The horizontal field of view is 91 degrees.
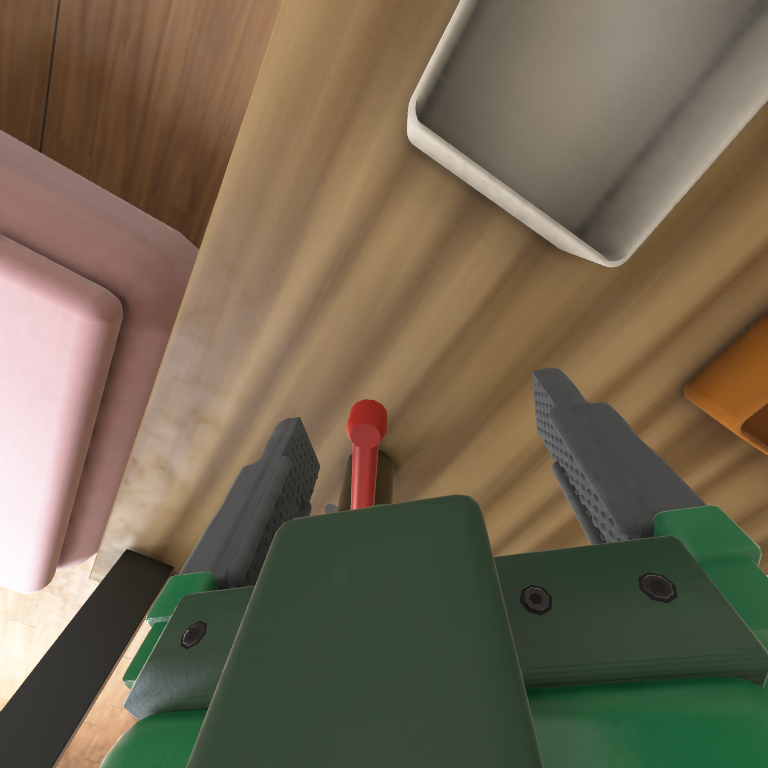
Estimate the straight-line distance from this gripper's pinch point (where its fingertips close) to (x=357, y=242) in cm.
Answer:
13.2

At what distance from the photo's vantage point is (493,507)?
327 mm

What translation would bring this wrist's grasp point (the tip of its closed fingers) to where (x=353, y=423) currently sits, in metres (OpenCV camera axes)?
(-0.030, 0.004, 0.037)

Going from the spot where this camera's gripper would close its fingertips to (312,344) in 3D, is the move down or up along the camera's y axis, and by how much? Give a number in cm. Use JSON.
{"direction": "up", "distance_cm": 4.4}

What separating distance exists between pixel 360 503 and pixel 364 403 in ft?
0.200

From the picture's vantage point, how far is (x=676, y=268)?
23.0 cm

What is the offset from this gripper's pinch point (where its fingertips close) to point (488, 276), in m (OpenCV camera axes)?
(0.053, -0.085, 0.081)

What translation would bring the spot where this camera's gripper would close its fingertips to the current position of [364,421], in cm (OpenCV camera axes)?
(-2.4, 0.3, 3.4)

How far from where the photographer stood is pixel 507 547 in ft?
1.146

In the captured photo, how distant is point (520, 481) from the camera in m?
0.312

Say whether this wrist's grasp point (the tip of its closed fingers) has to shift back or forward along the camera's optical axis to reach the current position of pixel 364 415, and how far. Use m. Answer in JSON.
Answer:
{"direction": "forward", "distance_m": 0.037}

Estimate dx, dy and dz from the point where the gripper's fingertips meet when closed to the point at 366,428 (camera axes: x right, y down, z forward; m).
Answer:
(-0.023, 0.007, 0.035)

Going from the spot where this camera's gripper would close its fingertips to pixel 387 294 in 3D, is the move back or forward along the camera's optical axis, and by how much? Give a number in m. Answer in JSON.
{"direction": "forward", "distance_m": 0.089}

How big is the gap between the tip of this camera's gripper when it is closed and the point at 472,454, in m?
0.162

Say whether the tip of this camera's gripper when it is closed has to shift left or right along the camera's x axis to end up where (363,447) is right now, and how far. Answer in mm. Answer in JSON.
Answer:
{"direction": "left", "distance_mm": 25}

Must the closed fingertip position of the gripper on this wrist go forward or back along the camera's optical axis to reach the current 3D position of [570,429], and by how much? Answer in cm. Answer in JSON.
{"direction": "back", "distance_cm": 4.9}

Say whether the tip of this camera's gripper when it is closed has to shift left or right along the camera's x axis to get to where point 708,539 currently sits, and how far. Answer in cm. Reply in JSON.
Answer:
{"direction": "right", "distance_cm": 4.6}

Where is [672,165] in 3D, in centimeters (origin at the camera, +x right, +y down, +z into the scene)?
(13.4, -10.2, 17.4)

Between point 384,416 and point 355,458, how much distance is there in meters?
0.028

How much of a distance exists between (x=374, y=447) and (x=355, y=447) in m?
0.010
